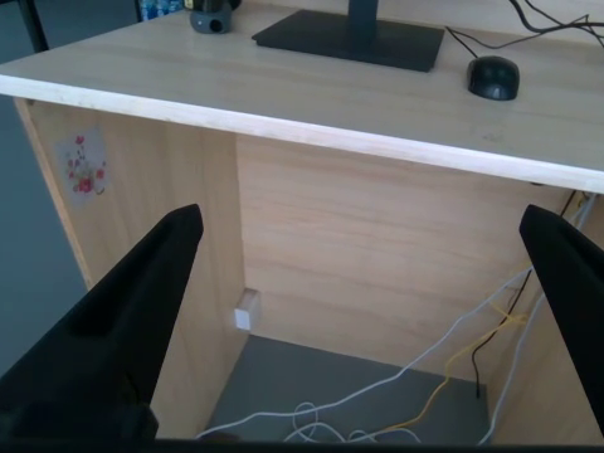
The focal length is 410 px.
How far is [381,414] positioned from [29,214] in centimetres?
142.1

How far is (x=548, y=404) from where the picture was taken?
2.494ft

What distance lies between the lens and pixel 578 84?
1.502ft

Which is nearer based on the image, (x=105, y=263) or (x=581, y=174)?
(x=581, y=174)

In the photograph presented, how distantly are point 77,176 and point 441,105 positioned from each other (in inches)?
15.92

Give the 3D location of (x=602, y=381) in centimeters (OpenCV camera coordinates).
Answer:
(6.7, 3.5, 8.5)

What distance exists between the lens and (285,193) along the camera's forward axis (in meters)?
0.92

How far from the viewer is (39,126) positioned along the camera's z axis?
0.42 metres

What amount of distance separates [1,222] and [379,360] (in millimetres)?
1407

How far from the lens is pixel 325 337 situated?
3.882ft

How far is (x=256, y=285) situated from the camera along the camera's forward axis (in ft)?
3.66

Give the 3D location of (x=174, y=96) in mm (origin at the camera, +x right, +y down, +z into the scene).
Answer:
(-109, -111, 358)

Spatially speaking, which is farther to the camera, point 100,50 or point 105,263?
point 105,263

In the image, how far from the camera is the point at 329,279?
3.422 ft

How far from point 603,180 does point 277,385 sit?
100.9cm

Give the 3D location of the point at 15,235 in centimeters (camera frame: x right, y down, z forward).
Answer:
(-99.3, 3.4, 148.4)

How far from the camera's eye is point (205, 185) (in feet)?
2.54

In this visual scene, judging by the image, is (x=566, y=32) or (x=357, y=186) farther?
(x=357, y=186)

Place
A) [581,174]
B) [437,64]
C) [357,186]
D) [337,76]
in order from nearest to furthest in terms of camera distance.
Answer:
[581,174] < [337,76] < [437,64] < [357,186]

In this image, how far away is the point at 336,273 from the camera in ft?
3.35

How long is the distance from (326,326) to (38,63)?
36.18 inches

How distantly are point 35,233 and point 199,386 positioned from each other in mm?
959

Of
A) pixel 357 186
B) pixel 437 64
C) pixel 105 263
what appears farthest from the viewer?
pixel 357 186
